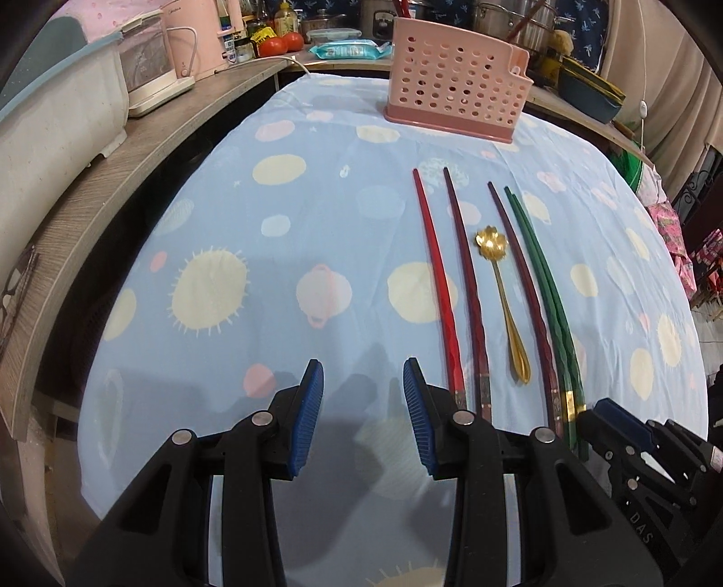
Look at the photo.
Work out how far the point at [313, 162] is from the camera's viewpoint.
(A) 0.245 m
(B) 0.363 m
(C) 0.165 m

A

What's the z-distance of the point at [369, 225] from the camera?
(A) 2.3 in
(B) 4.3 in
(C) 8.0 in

C

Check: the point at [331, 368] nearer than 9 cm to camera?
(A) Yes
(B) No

B

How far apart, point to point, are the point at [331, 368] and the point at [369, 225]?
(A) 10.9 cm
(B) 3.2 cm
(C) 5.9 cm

A

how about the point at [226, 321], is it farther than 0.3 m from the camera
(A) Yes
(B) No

B

